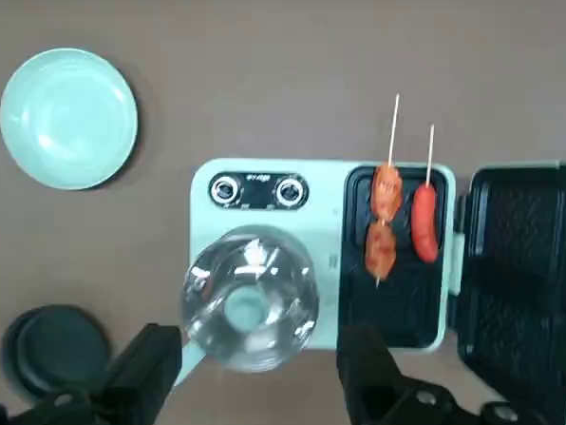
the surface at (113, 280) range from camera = 568 mm.
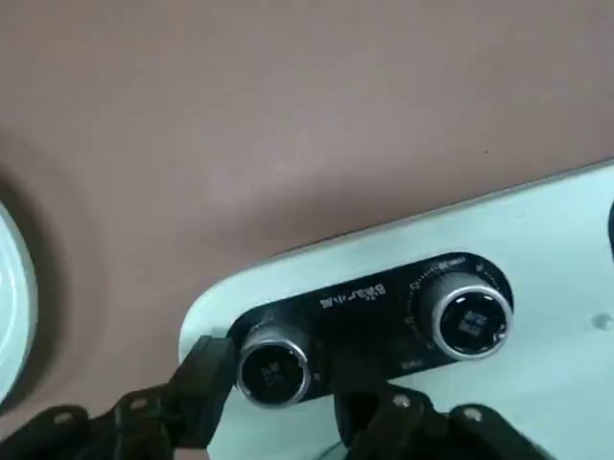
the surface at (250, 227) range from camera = 225 mm.
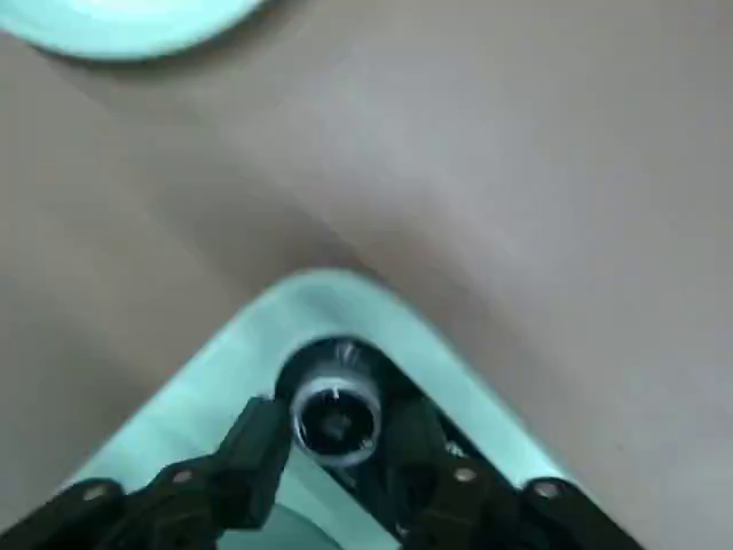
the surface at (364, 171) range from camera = 210 mm.
